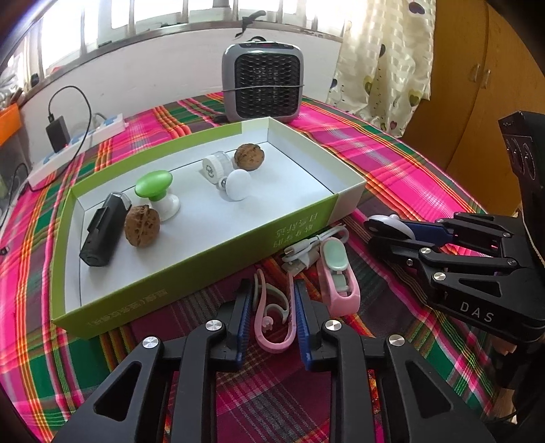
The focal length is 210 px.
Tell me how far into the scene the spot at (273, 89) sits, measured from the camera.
About 24.2 centimeters
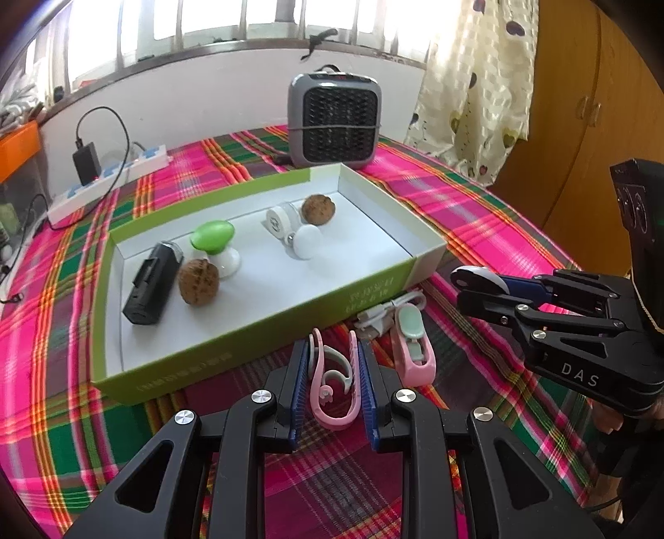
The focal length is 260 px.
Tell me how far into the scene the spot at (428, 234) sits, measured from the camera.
About 18.4 centimeters
